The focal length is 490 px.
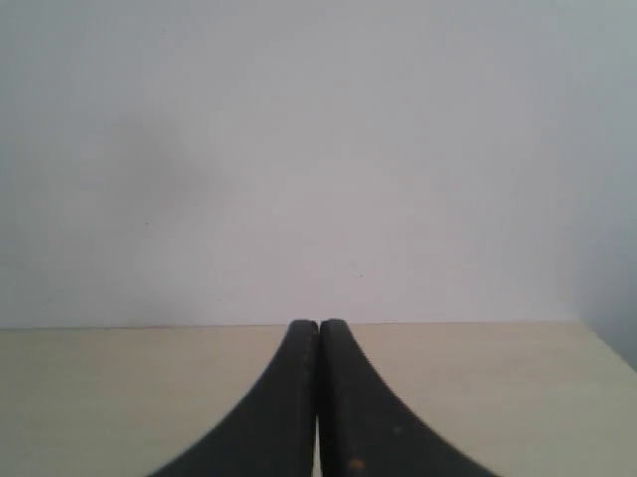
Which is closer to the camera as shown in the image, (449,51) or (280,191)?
(449,51)

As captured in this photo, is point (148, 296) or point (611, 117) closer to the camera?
point (611, 117)

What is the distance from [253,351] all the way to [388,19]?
457mm

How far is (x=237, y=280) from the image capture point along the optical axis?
70.3 centimetres

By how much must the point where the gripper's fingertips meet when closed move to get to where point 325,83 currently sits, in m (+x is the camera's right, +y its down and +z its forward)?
(0.012, -0.199, 0.486)

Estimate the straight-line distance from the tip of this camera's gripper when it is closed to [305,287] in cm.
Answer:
59.3

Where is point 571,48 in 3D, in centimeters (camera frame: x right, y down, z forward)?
(30.5, -20.5, 59.3)

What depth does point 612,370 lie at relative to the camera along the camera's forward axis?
2.074 ft

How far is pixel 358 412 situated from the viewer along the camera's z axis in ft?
0.25

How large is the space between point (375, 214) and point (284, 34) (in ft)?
0.85

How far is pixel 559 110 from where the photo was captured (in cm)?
62.1

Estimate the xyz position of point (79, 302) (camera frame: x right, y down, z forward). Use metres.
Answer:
(-0.341, 0.120, 0.709)

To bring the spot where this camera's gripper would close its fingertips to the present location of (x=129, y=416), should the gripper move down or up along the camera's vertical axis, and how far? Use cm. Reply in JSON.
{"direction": "down", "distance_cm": 18.9}

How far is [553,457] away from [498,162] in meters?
0.35

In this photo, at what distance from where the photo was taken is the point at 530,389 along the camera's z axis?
1.955 ft

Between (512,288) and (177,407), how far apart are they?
48.1 centimetres

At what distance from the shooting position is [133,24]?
23.14 inches

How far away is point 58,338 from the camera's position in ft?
2.30

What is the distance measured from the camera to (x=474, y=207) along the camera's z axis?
0.67m

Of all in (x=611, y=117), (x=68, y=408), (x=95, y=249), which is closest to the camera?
(x=68, y=408)

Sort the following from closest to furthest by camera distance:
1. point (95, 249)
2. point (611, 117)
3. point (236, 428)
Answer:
point (236, 428), point (611, 117), point (95, 249)

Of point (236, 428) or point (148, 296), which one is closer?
point (236, 428)

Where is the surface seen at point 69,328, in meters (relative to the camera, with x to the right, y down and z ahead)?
(-0.361, 0.160, 0.723)

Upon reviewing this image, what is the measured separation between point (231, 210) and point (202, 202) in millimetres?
40

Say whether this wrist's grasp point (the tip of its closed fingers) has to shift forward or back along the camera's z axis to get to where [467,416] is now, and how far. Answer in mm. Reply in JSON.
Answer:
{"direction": "forward", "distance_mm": 429}

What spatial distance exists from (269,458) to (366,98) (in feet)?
1.91

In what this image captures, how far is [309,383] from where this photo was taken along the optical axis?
88 mm
